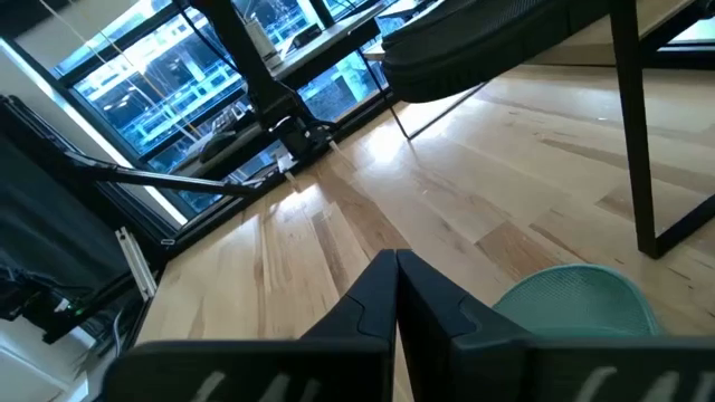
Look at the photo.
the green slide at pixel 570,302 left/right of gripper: Right
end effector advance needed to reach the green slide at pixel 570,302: 6.2 cm
